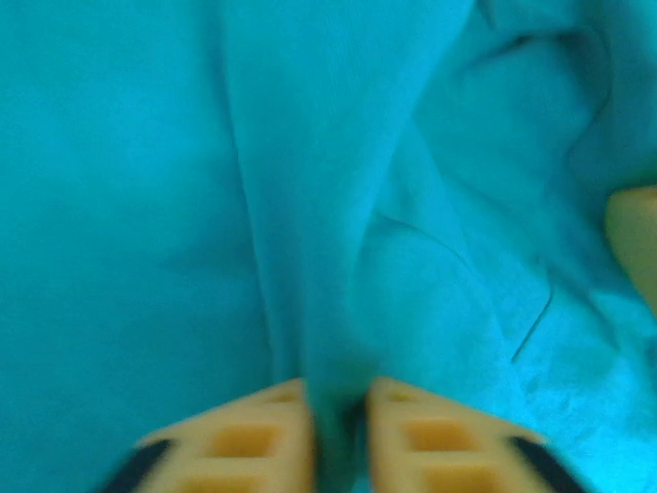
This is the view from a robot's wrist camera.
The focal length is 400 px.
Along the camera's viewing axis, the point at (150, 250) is 10.2 cm out.
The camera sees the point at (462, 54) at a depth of 11.7 cm.
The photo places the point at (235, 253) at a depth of 10.7 cm.
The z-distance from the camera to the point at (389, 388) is 8.2 cm.
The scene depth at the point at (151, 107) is 10.1 cm.
